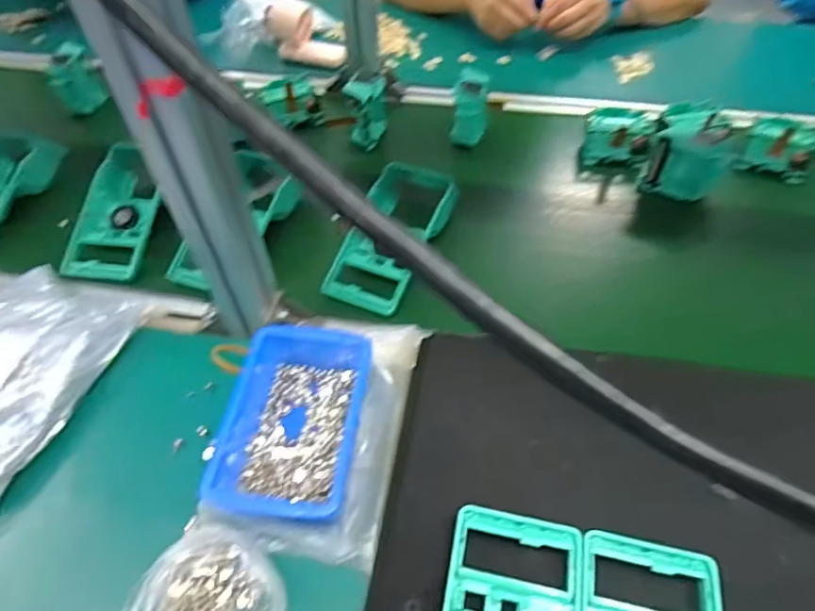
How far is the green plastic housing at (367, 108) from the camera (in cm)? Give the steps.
Endpoints: (362, 78), (366, 151)
True span ≈ 9.7 cm
Span in pixels = √((366 − 362)² + (151 − 78)²) = 73 px
Focal length ≈ 530 px
Distance = focal length × true span / span in pixels = 530 × 9.7 / 73 = 70.4 cm
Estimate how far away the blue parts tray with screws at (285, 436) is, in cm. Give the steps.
Endpoints: (307, 326), (267, 518)
True span ≈ 15.5 cm
Span in pixels = √((307 − 267)² + (518 − 326)²) = 196 px
Distance = focal length × true span / span in pixels = 530 × 15.5 / 196 = 41.9 cm
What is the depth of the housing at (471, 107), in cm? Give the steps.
Endpoints: (474, 68), (466, 148)
True span ≈ 10.4 cm
Span in pixels = √((474 − 466)² + (148 − 68)²) = 80 px
Distance = focal length × true span / span in pixels = 530 × 10.4 / 80 = 68.9 cm
